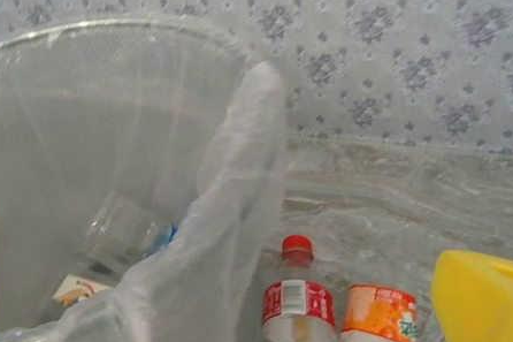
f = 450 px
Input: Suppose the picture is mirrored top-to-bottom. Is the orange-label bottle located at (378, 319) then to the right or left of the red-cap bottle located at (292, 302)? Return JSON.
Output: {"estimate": "right"}
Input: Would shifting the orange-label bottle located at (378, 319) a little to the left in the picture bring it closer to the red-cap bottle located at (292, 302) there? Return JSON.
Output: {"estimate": "yes"}
